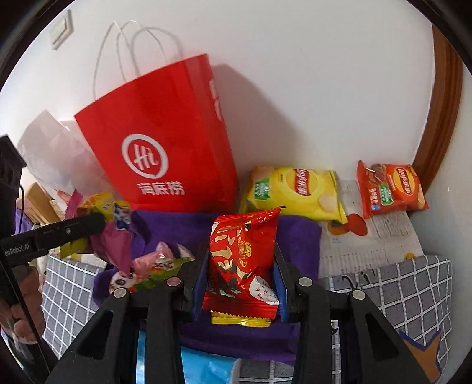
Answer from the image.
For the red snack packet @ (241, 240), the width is 0.035 m.
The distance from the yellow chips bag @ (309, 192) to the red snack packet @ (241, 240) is 0.240 m.
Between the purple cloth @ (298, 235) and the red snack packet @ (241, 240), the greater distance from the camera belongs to the purple cloth.
